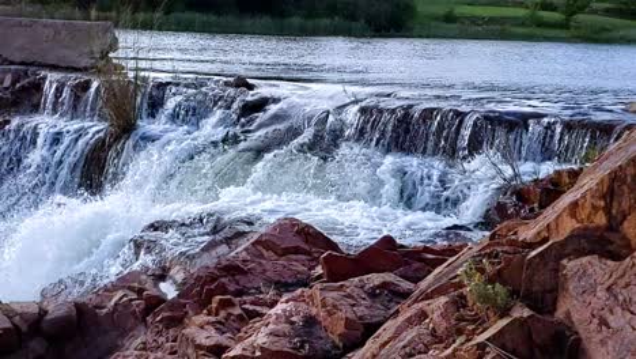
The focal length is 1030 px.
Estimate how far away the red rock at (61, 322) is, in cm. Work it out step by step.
Edge pixels: (59, 302), (58, 338)
Physical size ~ 25.0 cm
Size in the image = sqrt((59 - 58)**2 + (338 - 302)**2) = 36 px
Distance = focal length * physical size / size in the image = 1030 * 25.0 / 36 = 715.3 cm
